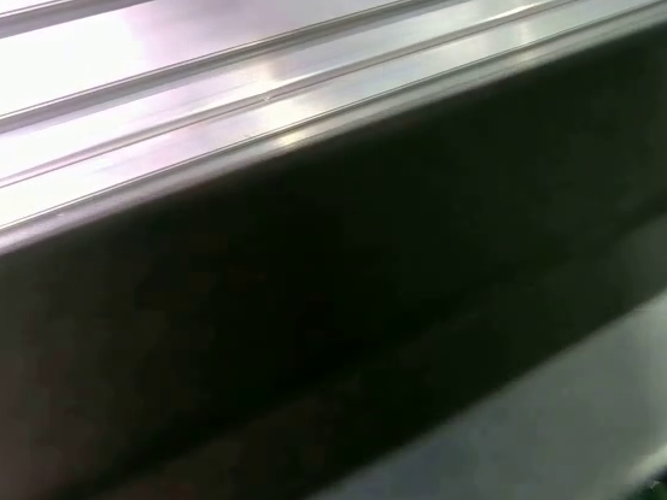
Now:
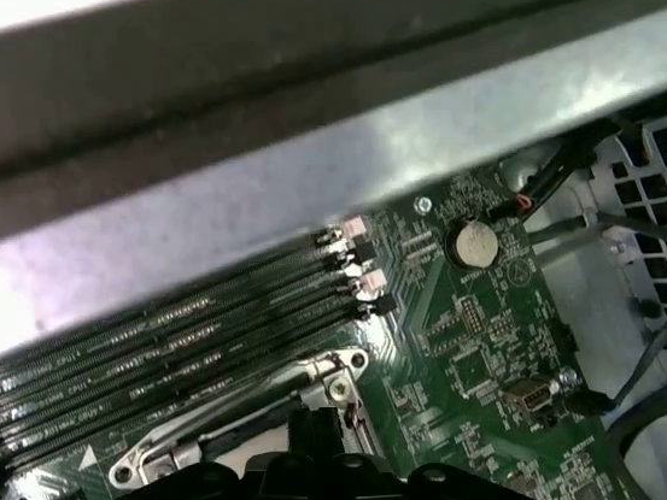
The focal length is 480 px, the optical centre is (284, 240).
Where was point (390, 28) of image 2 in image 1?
moved
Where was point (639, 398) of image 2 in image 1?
out of view
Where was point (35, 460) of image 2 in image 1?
out of view
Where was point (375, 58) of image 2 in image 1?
moved
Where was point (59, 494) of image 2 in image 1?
out of view
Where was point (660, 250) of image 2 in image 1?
out of view
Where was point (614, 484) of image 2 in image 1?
out of view
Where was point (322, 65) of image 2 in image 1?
moved
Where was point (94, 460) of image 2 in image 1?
out of view
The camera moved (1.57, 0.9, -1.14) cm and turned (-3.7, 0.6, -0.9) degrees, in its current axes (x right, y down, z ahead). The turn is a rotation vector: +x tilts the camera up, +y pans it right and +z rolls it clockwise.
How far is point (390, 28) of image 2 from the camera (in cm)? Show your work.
Match in image 1: it moved, so can't triangulate
Depth: about 3.5 cm
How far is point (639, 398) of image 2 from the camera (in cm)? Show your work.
Match in image 1: out of view, so can't triangulate
Depth: about 23.3 cm
